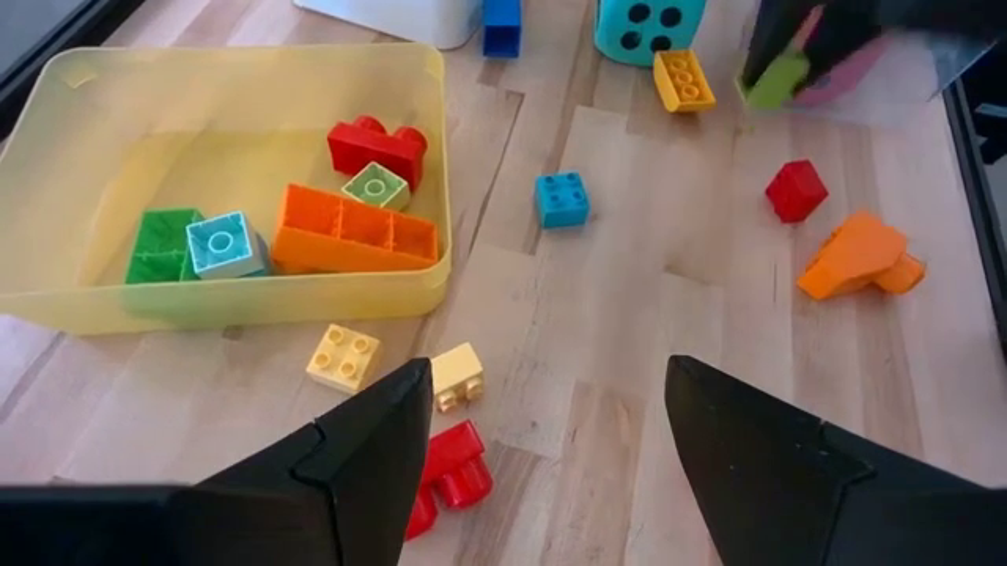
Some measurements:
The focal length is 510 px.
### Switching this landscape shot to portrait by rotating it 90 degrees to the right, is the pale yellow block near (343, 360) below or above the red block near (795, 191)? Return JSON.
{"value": "above"}

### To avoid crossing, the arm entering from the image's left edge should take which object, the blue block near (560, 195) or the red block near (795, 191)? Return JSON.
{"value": "the blue block"}

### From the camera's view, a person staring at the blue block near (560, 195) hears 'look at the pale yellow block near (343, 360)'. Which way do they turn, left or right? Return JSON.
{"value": "left"}

